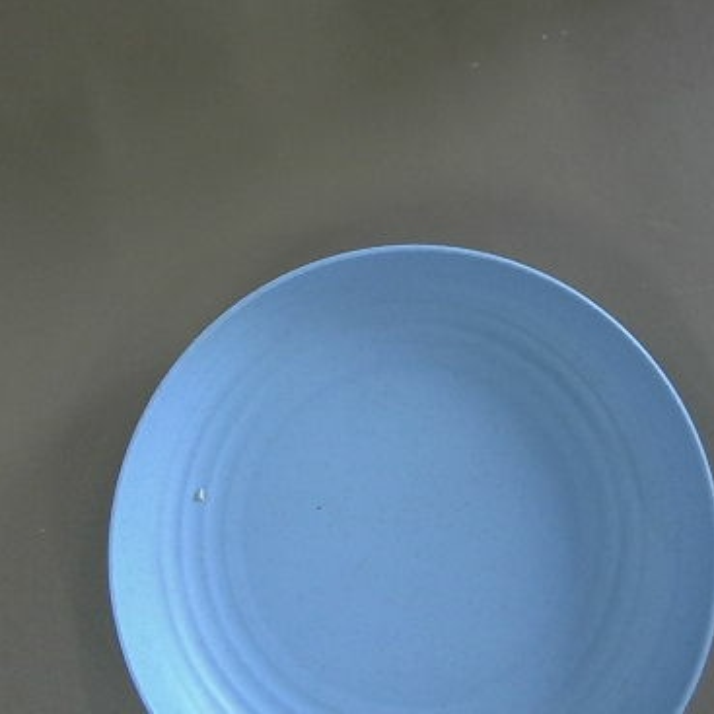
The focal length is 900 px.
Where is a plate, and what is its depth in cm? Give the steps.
Position in the image: (417, 491)
Opposite edges: (117, 479), (713, 479)
Size in pixels = 713 - 117 = 596 px
Actual size ≈ 22.1 cm
Distance = focal length * actual size / size in pixels = 900 * 22.1 / 596 = 33.4 cm
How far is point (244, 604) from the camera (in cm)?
35.1
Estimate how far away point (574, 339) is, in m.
0.35
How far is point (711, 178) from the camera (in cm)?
37.3
